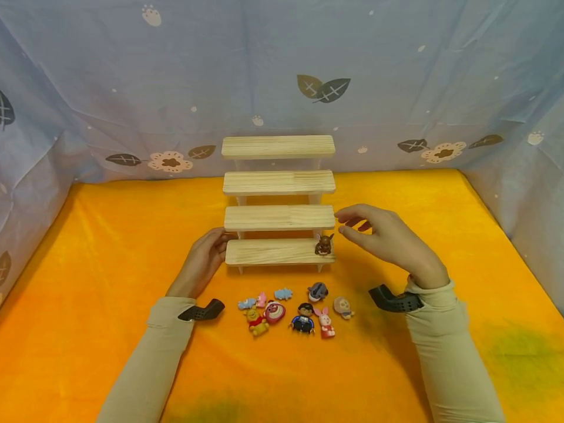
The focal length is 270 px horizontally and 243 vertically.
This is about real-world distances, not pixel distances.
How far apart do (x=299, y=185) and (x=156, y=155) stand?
12.61 inches

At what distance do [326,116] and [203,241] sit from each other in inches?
13.56

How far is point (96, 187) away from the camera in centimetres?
66.6

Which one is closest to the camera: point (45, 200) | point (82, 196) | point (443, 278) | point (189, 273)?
point (443, 278)

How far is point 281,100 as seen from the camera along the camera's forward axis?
0.489 metres

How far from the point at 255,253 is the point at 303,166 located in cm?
27.6

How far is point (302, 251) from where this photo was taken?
50.2 centimetres

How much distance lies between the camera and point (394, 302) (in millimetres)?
371

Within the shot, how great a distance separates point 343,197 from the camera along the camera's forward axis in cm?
66.0

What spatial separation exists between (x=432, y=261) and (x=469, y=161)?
455 mm

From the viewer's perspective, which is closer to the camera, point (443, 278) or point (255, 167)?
point (443, 278)

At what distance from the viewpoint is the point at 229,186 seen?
48.3 centimetres

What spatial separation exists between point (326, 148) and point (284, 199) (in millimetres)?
218

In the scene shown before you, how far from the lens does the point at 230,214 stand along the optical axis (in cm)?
49.5

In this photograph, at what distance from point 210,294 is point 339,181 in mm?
414

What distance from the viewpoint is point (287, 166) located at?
2.157 feet

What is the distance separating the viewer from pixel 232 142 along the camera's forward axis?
0.491 meters

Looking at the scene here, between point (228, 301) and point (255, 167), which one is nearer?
point (228, 301)

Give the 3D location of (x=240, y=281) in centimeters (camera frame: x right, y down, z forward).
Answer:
(-7.9, 14.7, 51.7)

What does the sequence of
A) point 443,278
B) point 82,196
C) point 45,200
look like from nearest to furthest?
point 443,278 → point 45,200 → point 82,196

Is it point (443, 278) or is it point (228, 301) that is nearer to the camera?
point (443, 278)

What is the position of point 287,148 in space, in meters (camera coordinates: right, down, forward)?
(0.010, -0.125, 0.488)

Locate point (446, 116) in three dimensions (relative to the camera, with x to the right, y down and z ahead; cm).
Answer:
(31.7, -20.2, 53.3)
